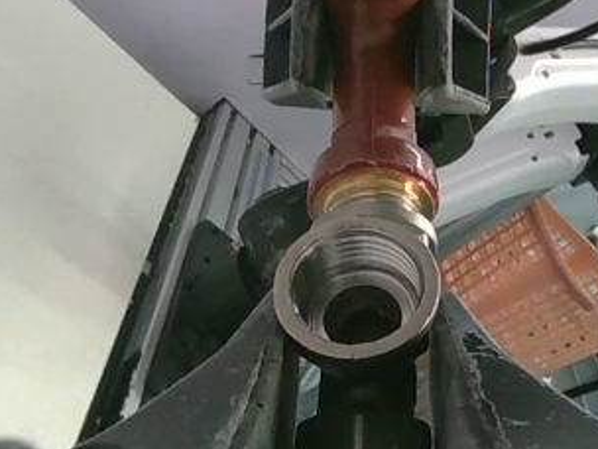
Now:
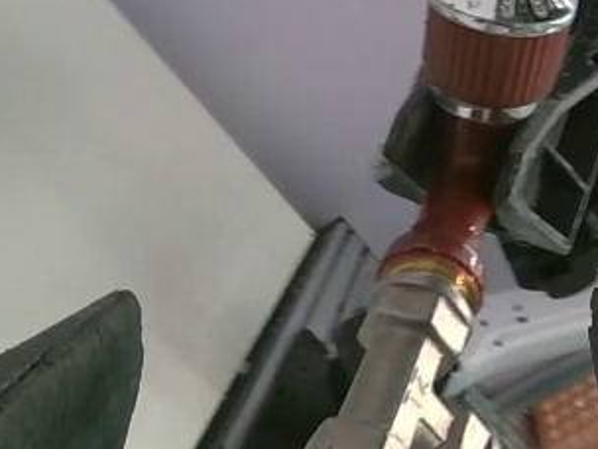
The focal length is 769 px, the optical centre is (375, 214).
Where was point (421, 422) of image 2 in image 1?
moved
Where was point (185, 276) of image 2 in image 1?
[71, 181]
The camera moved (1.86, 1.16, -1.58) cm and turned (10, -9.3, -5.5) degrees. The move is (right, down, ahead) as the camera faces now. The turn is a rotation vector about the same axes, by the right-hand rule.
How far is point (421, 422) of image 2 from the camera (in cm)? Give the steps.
Same point in image 1: it moved, so can't triangulate
Depth by eye: about 15.6 cm
